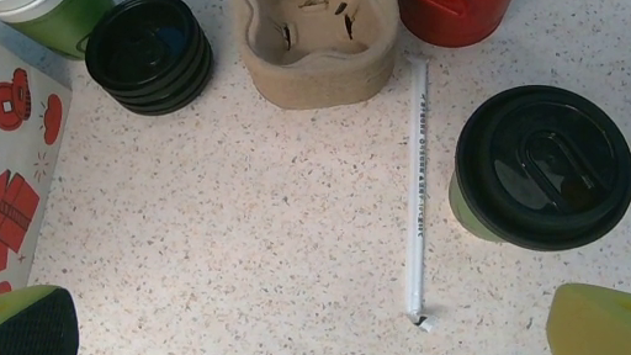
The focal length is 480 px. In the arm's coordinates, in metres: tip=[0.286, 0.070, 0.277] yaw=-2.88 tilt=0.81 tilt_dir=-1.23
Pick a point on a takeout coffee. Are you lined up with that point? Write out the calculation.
Takeout coffee: pixel (541, 168)
Spot straight below the gripper: (339, 303)
Error right in the image ~ 0.107 m
Error up in the image ~ 0.064 m
Image right, in the arm's axes = (cos(yaw), sin(yaw)) = (cos(-2.88), sin(-2.88)) = (-0.966, -0.259)
Image up, in the arm's axes = (-sin(yaw), cos(yaw)) = (0.259, -0.966)
Move = error right * image right + error up * image up = 0.107 * (-0.966, -0.259) + 0.064 * (0.259, -0.966) = (-0.087, -0.090) m
New position = tip + move = (0.286, 0.070) + (-0.087, -0.090) = (0.199, -0.020) m
Distance to move = sqrt((-0.087)**2 + (-0.090)**2) = 0.125 m
Lined up (within 0.02 m)? 0.125 >= 0.02, so no
